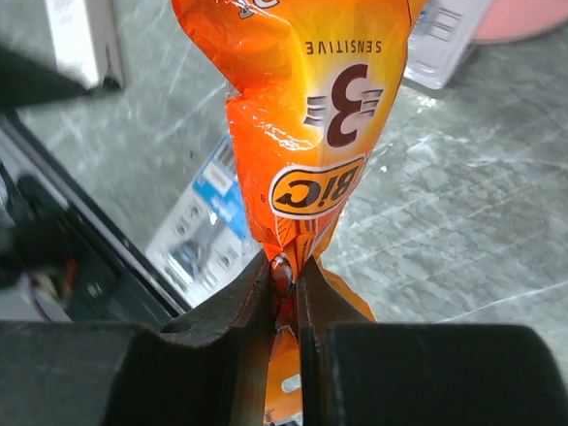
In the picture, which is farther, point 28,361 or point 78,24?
point 78,24

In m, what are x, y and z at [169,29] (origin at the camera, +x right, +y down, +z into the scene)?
(-0.118, -0.188, 0.392)

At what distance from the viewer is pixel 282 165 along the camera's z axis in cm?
10.0

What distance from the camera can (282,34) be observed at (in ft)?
0.29

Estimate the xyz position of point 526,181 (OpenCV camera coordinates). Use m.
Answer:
(0.185, -0.024, 0.281)

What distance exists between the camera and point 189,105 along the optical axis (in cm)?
39.5

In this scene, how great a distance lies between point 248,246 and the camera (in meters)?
0.38

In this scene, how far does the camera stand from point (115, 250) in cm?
46.6

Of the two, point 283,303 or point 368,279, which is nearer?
point 283,303

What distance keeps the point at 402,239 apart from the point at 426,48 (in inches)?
6.00

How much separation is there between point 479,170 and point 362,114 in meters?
0.23

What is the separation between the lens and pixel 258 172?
0.344 ft

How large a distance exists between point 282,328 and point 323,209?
0.04m

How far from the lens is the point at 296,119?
0.10 metres

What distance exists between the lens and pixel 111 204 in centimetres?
46.0

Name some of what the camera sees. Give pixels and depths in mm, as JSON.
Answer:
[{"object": "orange packet", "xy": [307, 125], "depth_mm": 95}]

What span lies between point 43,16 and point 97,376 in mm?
568

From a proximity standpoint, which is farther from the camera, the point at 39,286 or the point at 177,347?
the point at 39,286
